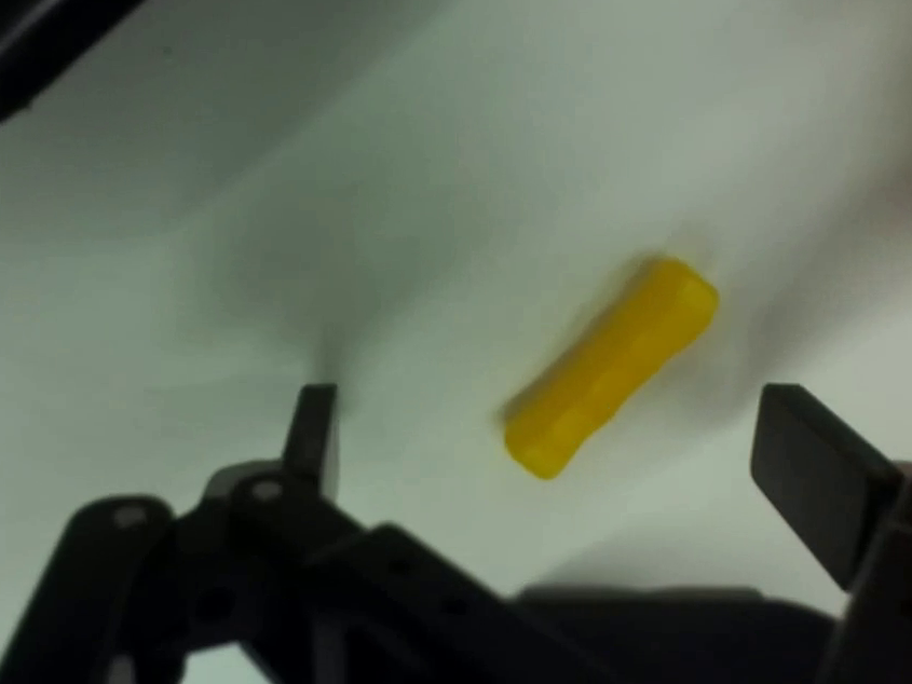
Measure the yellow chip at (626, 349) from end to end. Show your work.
True span ≈ 5.4 cm
Edge pixels: (519, 461), (699, 275)
Apparent span = √((699 − 519)² + (461 − 275)²) = 259 px
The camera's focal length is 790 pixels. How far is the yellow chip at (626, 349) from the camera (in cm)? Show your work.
Depth = focal length × true span / apparent span = 790 × 5.4 / 259 = 16.5 cm
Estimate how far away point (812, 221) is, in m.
0.162
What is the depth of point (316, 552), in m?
0.097
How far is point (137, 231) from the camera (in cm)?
15.6
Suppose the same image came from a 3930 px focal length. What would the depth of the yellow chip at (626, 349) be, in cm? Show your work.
Depth = focal length × true span / apparent span = 3930 × 5.4 / 259 = 81.9 cm
